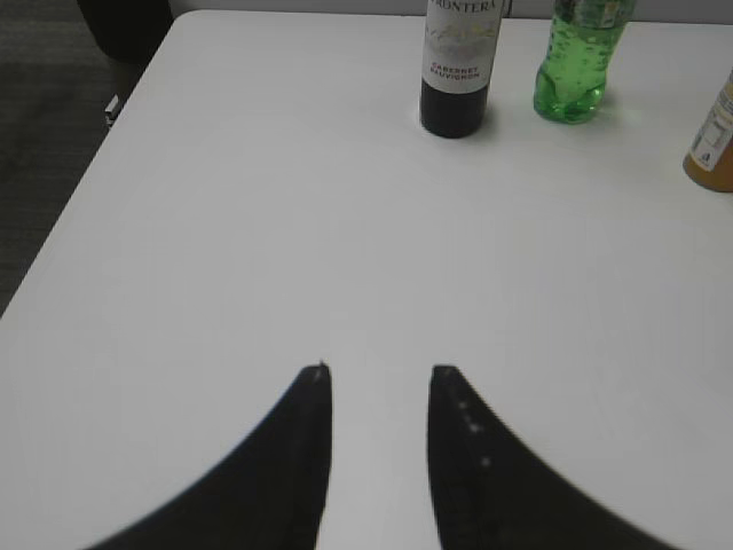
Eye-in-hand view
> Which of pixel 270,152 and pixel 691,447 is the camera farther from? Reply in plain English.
I think pixel 270,152.
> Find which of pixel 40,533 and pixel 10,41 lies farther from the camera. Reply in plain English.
Pixel 10,41 is further.
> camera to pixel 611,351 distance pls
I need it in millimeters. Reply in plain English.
Depth: 391mm.
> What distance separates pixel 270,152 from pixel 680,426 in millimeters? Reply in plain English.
Approximately 402mm.
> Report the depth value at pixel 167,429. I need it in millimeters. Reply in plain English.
The camera is 367mm from pixel 167,429.
